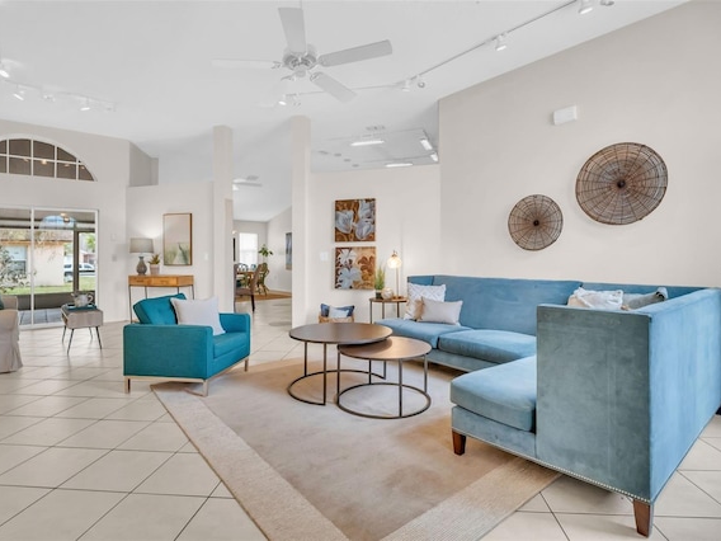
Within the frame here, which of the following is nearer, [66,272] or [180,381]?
[180,381]

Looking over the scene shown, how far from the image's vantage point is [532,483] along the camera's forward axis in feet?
6.78

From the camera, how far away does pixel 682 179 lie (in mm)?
3514

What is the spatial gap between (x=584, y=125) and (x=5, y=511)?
5.35 meters

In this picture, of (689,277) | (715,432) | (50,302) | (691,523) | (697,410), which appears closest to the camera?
(691,523)

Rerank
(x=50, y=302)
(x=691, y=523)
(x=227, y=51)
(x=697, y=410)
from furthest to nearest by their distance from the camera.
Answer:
(x=50, y=302) → (x=227, y=51) → (x=697, y=410) → (x=691, y=523)

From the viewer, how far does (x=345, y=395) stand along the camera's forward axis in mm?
3403

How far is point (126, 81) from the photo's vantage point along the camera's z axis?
5.04 meters

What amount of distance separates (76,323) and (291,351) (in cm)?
257

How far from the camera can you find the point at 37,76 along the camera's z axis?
16.0 ft

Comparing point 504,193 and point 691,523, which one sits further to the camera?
point 504,193

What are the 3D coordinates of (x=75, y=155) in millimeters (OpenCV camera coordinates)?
(-5044, -2032, 6993)

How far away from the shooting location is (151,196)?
7470 millimetres

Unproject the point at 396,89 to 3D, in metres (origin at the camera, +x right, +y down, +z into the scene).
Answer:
(0.48, -2.40, 5.24)

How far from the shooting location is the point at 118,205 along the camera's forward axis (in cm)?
739

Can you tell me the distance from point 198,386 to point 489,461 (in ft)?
8.46

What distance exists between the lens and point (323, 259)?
251 inches

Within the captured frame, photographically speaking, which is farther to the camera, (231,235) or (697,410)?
(231,235)

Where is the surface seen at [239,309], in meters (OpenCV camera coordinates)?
(-2.85, 0.91, 9.27)

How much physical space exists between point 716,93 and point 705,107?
4.8 inches

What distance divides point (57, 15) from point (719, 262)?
20.8 feet

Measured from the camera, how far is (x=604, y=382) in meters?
1.78

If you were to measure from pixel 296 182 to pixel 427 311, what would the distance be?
3166 millimetres
